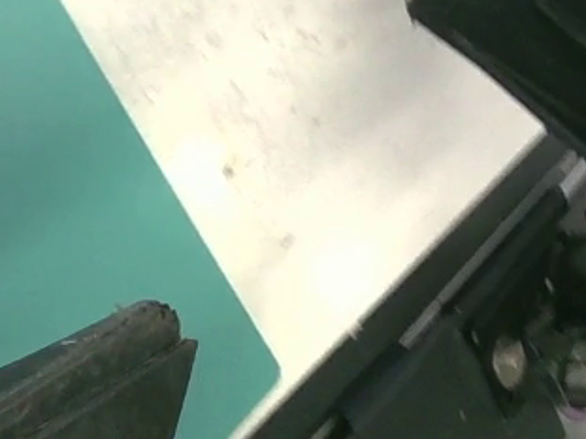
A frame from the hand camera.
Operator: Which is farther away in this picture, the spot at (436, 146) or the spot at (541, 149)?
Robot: the spot at (541, 149)
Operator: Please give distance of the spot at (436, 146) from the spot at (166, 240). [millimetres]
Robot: 175mm
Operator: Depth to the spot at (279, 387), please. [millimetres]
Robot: 363mm
